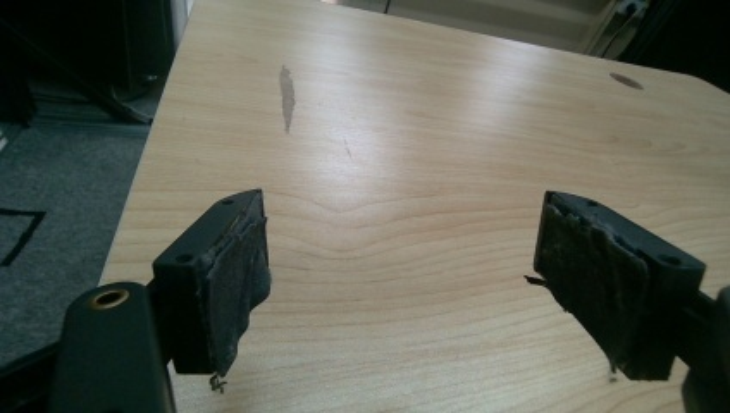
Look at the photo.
If I'm looking through this camera, how far away is the spot at <482, 95>?
A: 0.561 meters
B: 0.927 meters
C: 0.206 meters
D: 0.340 meters
D
If I'm looking through this camera, how far away is the spot at <439, 152>?
A: 0.849 meters
B: 0.457 meters
C: 0.246 meters
D: 0.132 meters
C
If I'm looking through this camera, how far away is the spot at <687, 38>?
A: 0.761 meters
B: 1.078 meters
B
